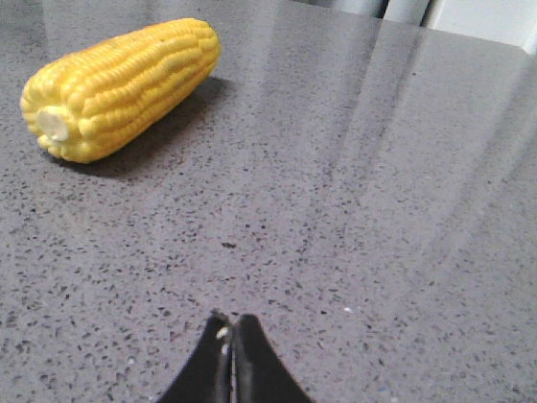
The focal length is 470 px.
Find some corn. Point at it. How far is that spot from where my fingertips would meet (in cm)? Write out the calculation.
Where the fingertips would meet: pixel (236, 347), depth ~ 11.7 cm
Corn: pixel (121, 86), depth ~ 22.4 cm
Forward = object depth - fingertip depth = 22.4 - 11.7 = 10.7 cm
Right of the fingertips ~ -5.4 cm
Down from the fingertips ~ -9.5 cm
Total distance = sqrt(forward**2 + right**2 + down**2) = sqrt(10.7**2 + (-5.4)**2 + (-9.5)**2) = 15.3 cm
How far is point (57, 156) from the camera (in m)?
0.230
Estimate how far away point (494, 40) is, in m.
0.604
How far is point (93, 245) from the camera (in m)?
0.193
